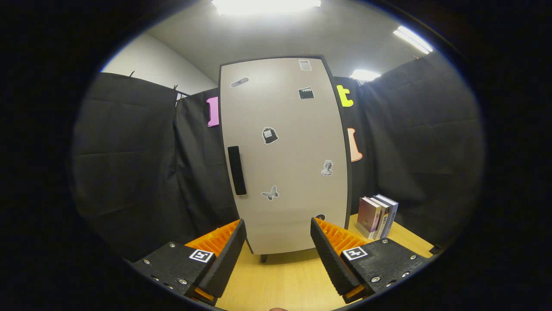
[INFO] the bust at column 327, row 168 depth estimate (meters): 0.354
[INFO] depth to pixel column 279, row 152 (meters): 0.345
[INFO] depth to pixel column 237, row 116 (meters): 0.333
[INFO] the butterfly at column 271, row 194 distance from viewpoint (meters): 0.354
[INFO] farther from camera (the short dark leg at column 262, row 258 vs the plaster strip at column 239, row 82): short dark leg
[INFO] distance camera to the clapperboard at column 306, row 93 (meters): 0.335
